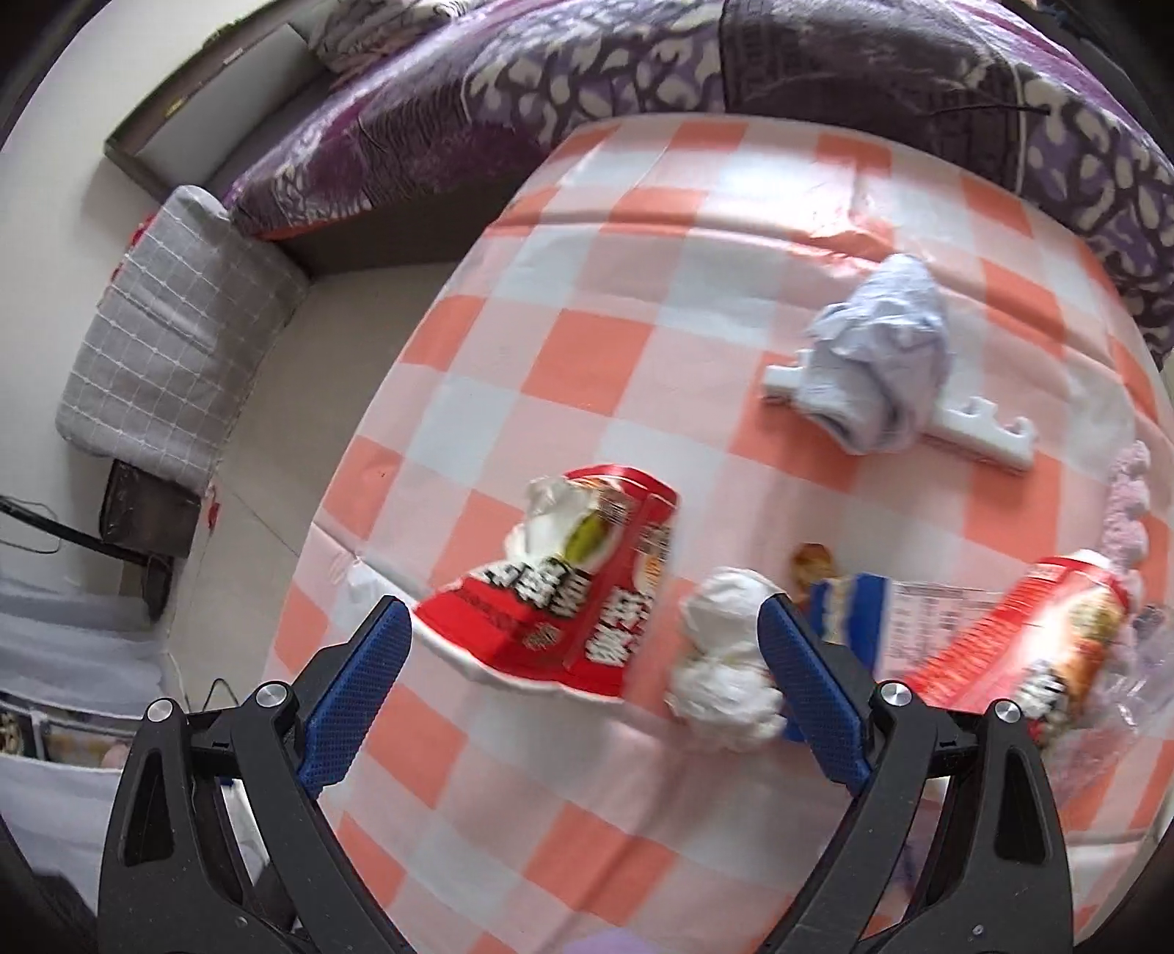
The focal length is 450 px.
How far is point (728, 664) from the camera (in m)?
0.135
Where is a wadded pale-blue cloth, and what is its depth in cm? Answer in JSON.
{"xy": [881, 360], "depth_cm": 12.6}
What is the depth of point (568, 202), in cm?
27.4
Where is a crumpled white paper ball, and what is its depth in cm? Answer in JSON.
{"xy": [723, 654], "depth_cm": 13.6}
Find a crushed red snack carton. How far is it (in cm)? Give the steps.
Location: (566, 588)
Opposite edges: (509, 678), (585, 467)
Apparent size = √((585 − 509)² + (678 − 467)²) = 224 px
Physical size ≈ 7.6 cm
Distance = focal length × physical size / apparent size = 450 × 7.6 / 224 = 15.3 cm
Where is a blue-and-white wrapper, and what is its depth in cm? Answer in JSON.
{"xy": [855, 610], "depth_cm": 12.1}
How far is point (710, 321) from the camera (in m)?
0.212
